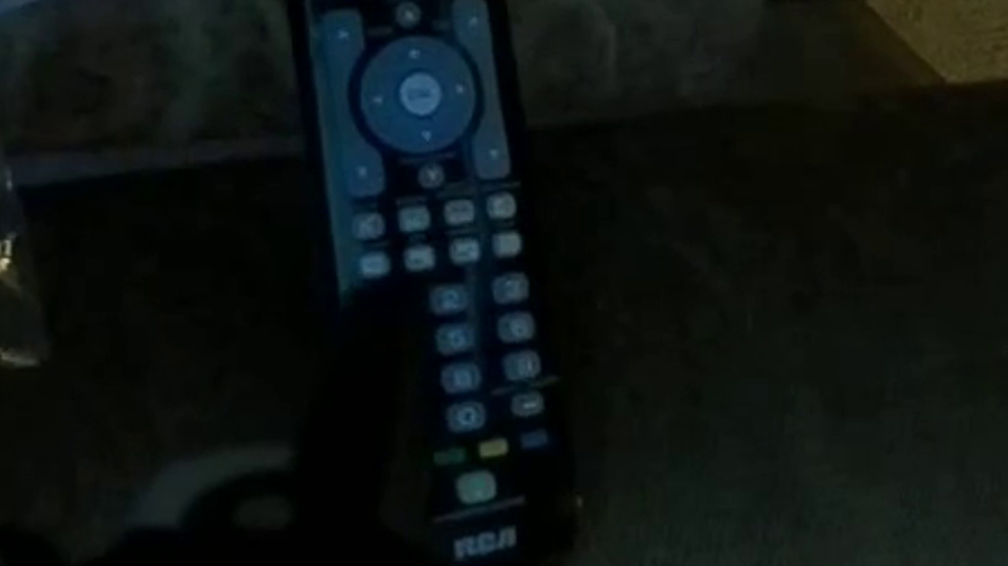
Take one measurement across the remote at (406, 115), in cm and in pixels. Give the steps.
Real span ≈ 4.6 cm
Endpoints: (308, 130), (516, 100)
Span in pixels = √((516 − 308)² + (130 − 100)²) = 210 px
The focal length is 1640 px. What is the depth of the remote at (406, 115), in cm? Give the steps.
Distance = focal length × real span / span in pixels = 1640 × 4.6 / 210 = 35.9 cm
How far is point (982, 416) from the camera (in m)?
0.427
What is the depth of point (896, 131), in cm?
48.9
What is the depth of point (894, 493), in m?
0.415
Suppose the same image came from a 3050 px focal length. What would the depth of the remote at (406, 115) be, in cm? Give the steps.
Distance = focal length × real span / span in pixels = 3050 × 4.6 / 210 = 66.8 cm
